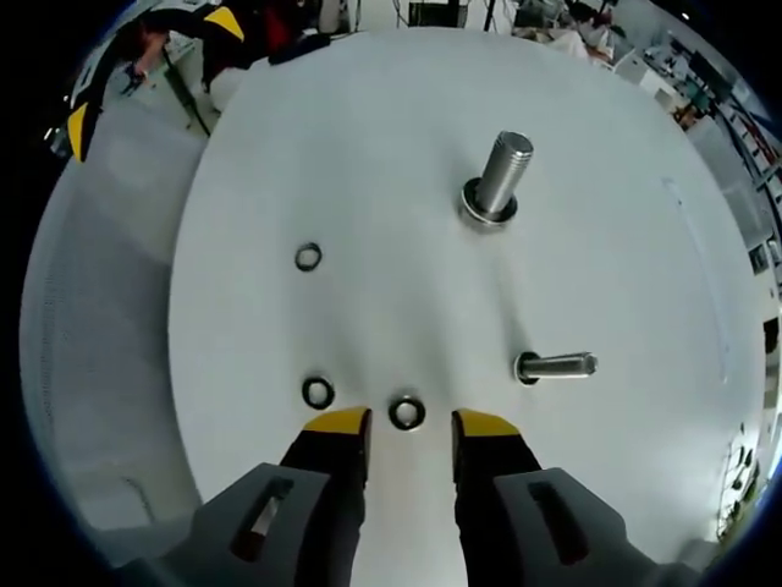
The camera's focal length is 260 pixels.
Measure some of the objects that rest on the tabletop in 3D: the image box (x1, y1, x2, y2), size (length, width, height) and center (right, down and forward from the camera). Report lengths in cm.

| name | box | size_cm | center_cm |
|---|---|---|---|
| silver metal bolt | [513, 352, 597, 385] | [1.7, 1.2, 5.8] | [7.1, 3.3, 9.8] |
| silver metal bolt | [462, 131, 534, 229] | [3.3, 2.5, 6.4] | [5.4, -5.6, 12.3] |

